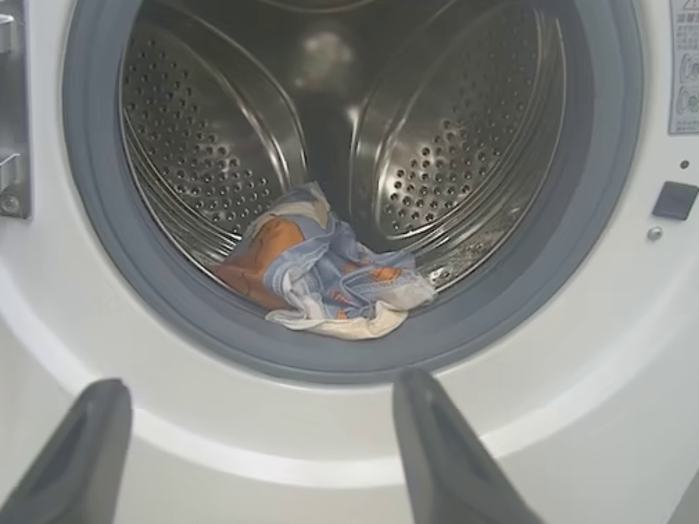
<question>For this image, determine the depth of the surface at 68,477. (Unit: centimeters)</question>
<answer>Approx. 7.8 cm.</answer>
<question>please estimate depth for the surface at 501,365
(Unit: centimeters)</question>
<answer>Approx. 46.2 cm.</answer>
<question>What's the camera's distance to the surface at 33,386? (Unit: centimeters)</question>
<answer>Approx. 41.6 cm.</answer>
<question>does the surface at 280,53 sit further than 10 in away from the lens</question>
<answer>Yes.</answer>
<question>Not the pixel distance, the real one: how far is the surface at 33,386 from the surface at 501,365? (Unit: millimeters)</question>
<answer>Approx. 307 mm.</answer>
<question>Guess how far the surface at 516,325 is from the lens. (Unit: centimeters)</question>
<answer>Approx. 45.1 cm.</answer>
